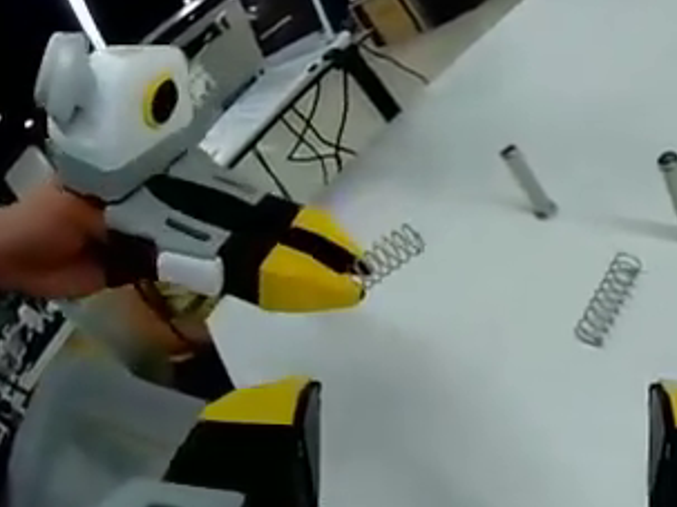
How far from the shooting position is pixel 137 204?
22.5cm

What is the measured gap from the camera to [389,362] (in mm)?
313

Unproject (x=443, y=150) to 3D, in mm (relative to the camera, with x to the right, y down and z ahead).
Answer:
(110, -109, 486)

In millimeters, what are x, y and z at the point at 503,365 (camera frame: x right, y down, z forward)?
(87, 63, 245)

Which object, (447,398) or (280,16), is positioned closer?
(447,398)

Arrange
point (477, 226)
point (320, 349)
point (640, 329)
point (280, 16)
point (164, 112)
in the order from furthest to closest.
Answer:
point (280, 16)
point (320, 349)
point (477, 226)
point (164, 112)
point (640, 329)

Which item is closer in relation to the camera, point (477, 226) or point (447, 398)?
point (447, 398)

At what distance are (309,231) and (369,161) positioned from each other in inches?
15.24

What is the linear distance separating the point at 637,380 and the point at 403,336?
168 millimetres

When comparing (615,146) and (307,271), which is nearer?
(307,271)

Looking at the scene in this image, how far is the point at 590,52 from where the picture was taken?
0.42 meters

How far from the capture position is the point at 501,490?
0.636ft

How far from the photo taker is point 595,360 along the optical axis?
20.4 centimetres

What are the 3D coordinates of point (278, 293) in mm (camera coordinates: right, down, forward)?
(-29, 19, 220)

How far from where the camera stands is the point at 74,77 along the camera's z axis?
0.19m

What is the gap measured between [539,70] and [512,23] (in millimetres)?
260

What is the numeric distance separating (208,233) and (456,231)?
0.21 meters

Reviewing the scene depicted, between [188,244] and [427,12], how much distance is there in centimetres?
508.2

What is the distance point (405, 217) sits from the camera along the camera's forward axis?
439 mm

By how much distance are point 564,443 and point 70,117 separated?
0.899ft

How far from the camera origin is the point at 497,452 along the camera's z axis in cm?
21.1

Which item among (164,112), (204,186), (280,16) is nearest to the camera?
(164,112)

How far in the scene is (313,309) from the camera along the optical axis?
223 mm
